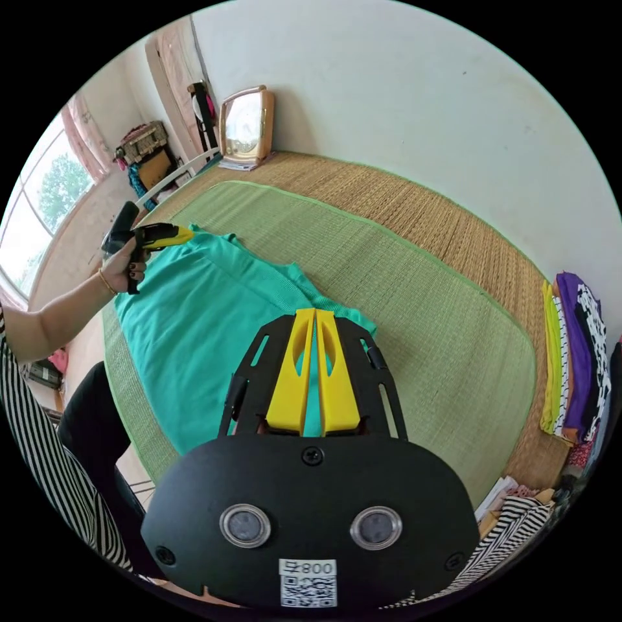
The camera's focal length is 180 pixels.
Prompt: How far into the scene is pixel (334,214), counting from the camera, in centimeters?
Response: 37.8 centimeters

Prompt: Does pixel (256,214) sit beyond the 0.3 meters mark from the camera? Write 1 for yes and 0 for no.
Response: 1

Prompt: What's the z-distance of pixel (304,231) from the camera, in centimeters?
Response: 36.5 centimeters

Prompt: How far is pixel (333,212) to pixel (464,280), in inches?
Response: 12.6 inches

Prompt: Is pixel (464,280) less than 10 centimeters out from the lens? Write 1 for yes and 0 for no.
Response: 0

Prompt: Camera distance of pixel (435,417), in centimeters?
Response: 20.5 centimeters

